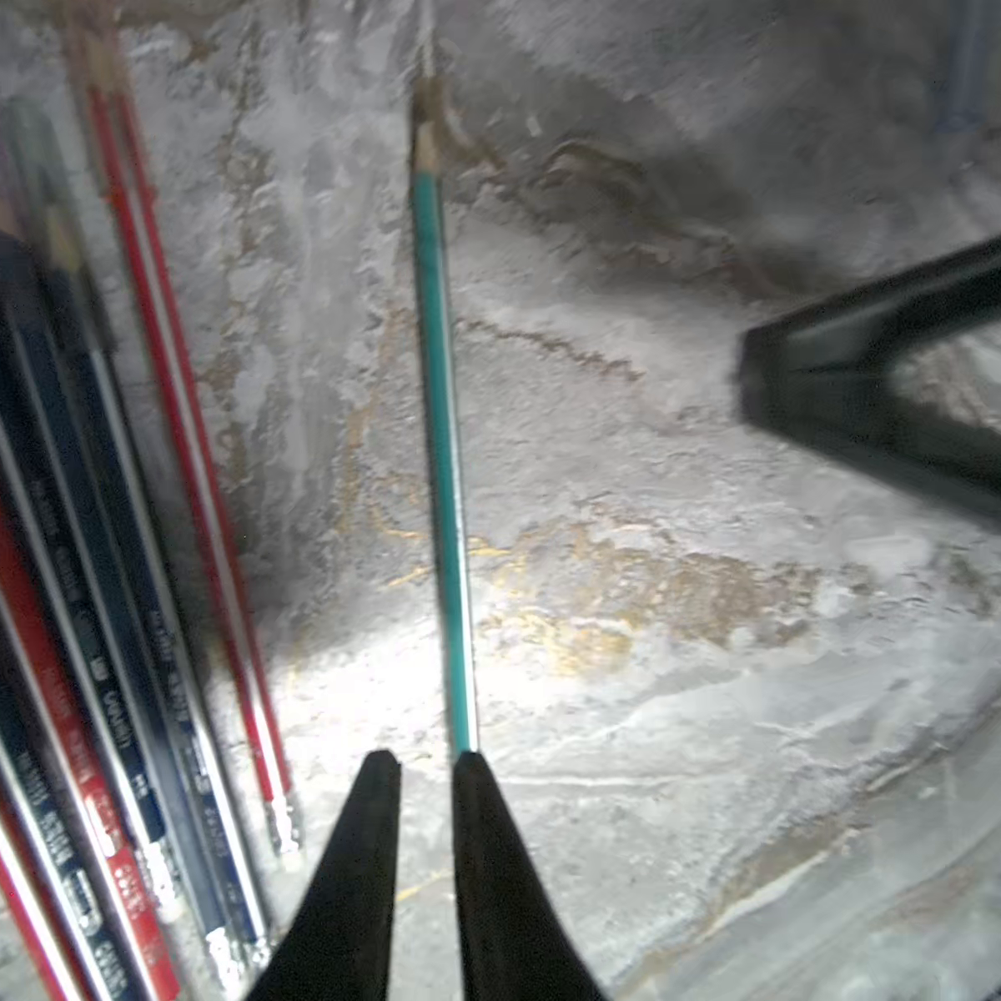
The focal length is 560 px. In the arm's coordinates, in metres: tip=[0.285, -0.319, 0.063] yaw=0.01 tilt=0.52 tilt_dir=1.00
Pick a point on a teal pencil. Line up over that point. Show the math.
Teal pencil: pixel (427, 164)
Going straight down, the gripper lands at: (370, 677)
Gap right in the image: about 0.015 m
Gap up in the image: about 0.122 m
Image right, in the arm's axes = (cos(yaw), sin(yaw)) = (cos(0.01), sin(0.01)) = (1.000, 0.010)
Image up, in the arm's axes = (-sin(yaw), cos(yaw)) = (-0.010, 1.000)
Move = gap right * image right + gap up * image up = 0.015 * (1.000, 0.010) + 0.122 * (-0.010, 1.000) = (0.014, 0.122) m
Target = tip + move = (0.285, -0.319) + (0.014, 0.122) = (0.299, -0.197) m
Distance to move = sqrt(0.014^2 + 0.122^2) = 0.123 m
Already lined up (within 0.02 m)? 0.123 >= 0.02, so no
